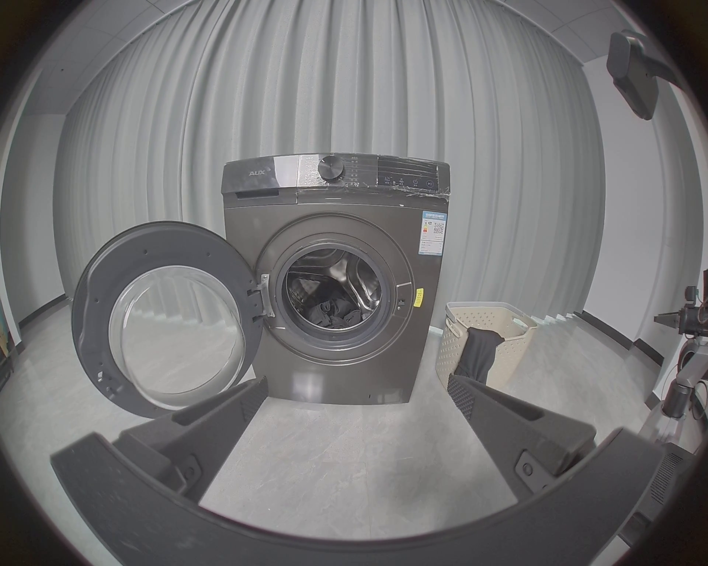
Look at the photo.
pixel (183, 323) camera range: 12.9 in.
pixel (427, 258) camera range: 18.9 in.
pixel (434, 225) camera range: 17.8 in.
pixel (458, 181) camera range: 35.9 in.
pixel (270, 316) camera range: 21.7 in.
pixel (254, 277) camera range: 18.2 in.
